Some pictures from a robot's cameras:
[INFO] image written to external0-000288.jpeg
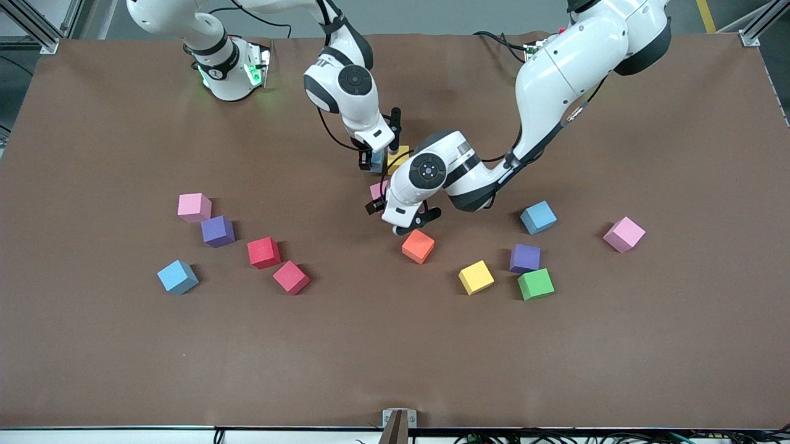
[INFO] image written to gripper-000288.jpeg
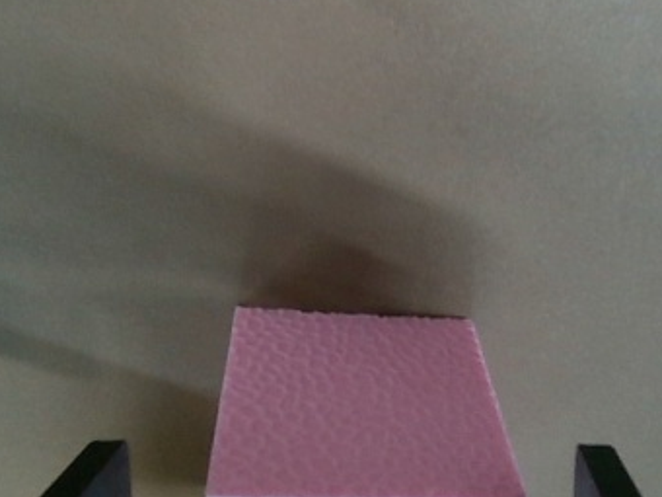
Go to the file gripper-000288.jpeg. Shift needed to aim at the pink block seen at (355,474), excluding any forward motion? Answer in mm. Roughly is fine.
right 2; up 13
